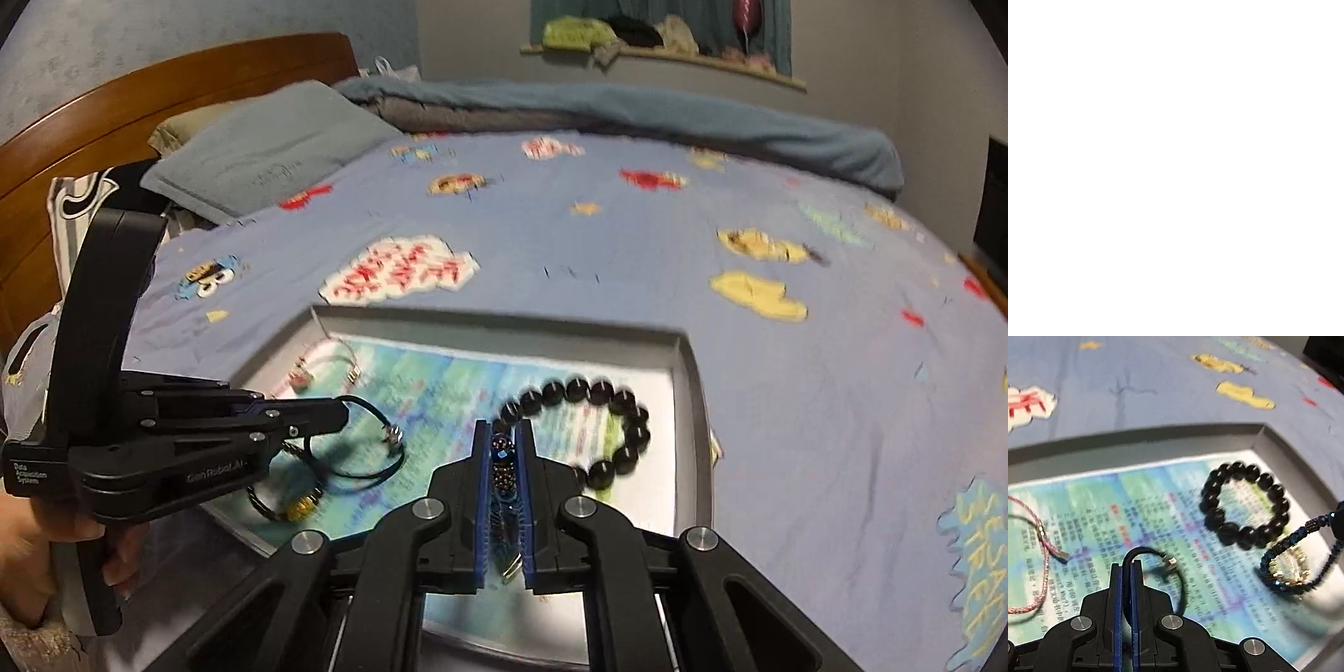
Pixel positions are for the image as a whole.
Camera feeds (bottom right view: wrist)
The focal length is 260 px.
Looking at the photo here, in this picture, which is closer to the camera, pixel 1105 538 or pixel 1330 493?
pixel 1105 538

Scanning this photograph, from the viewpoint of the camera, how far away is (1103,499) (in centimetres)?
18.0

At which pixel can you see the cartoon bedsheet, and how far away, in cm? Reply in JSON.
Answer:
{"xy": [1127, 365], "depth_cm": 35.0}

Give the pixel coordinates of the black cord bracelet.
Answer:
[1171, 568]

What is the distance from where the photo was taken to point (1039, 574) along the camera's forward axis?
132mm

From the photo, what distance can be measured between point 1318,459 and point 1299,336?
1.727 m

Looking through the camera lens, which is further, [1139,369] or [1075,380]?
[1139,369]

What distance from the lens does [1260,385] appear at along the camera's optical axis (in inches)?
17.79

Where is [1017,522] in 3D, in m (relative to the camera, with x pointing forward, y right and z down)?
(0.146, -0.100, 0.012)

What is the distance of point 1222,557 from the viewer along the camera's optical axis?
0.178m

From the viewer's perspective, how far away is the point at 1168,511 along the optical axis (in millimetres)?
190

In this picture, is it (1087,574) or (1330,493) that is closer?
(1087,574)

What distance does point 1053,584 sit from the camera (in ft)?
0.432

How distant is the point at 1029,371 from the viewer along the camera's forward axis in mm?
275

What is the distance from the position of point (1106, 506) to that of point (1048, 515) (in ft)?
0.133

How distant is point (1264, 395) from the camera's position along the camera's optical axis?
1.377ft

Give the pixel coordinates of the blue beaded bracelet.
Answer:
(1299, 562)

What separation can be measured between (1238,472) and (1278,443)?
6.0cm

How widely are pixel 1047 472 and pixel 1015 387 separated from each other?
0.166 metres

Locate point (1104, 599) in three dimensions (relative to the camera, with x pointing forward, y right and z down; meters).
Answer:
(0.092, -0.026, 0.036)
